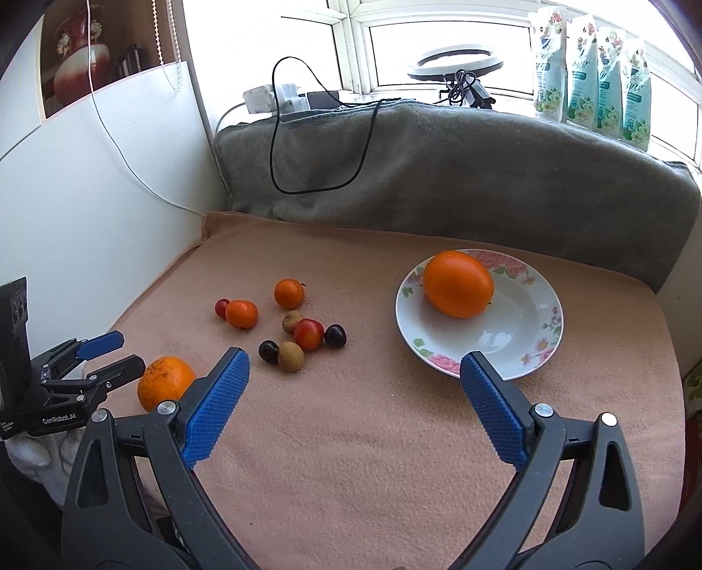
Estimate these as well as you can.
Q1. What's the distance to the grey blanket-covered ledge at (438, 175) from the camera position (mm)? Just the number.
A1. 295

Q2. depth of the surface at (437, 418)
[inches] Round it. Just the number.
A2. 8

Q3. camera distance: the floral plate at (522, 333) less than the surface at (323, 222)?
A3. Yep

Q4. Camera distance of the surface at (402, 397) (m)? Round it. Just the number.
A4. 0.22

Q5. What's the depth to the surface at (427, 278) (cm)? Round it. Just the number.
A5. 27

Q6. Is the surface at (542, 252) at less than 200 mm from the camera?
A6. Nope

